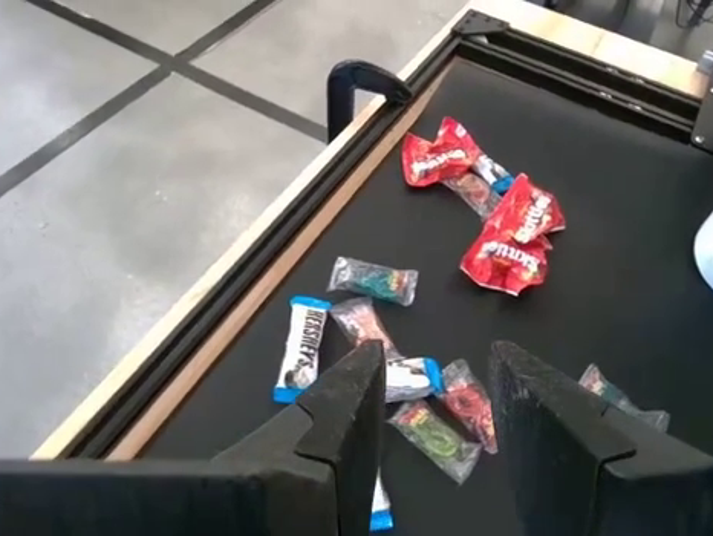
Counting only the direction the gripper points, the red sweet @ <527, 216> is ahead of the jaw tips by 37.8 cm.
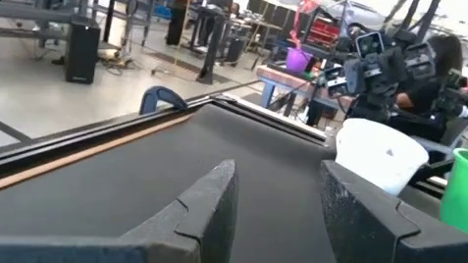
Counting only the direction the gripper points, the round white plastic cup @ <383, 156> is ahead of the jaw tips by 34.6 cm.
